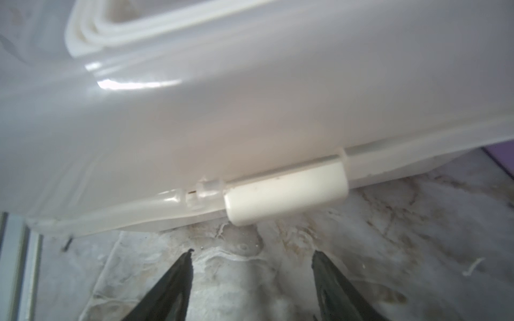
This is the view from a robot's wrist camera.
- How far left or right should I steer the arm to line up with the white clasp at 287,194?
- 0.5 in to the right
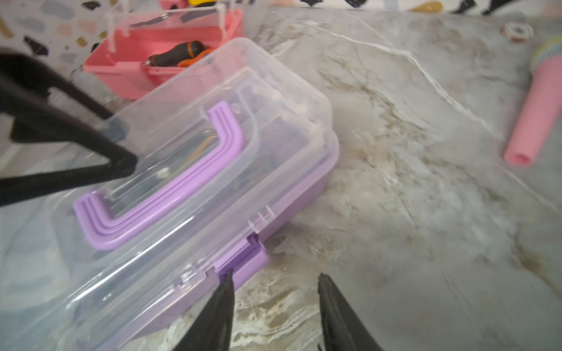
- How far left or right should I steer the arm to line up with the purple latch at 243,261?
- 1.1 in to the left
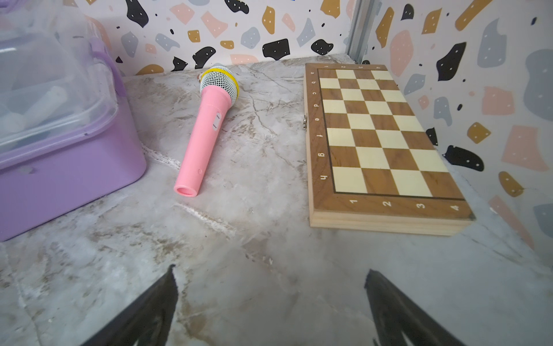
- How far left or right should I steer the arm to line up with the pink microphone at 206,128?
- 3.0 in to the left
